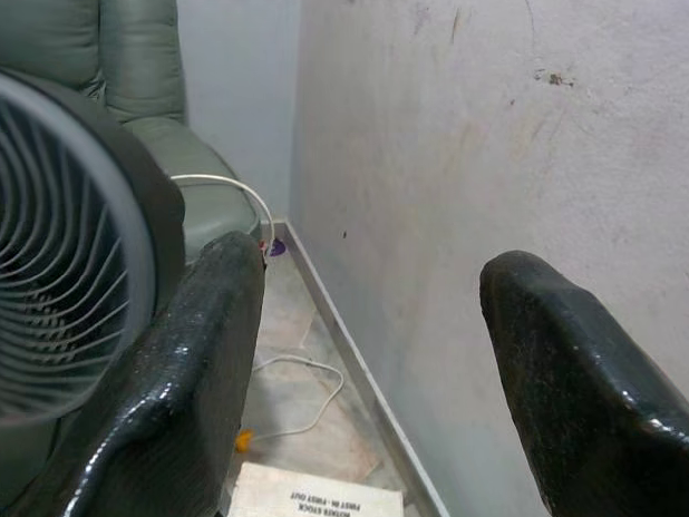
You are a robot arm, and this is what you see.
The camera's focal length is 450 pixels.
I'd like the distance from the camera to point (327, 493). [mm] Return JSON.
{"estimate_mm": 755}
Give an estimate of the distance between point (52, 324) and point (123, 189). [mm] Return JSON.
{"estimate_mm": 109}
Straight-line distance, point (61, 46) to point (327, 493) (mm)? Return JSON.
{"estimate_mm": 972}
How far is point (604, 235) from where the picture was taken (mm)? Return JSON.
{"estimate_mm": 470}
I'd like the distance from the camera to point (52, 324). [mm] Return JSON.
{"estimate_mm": 312}
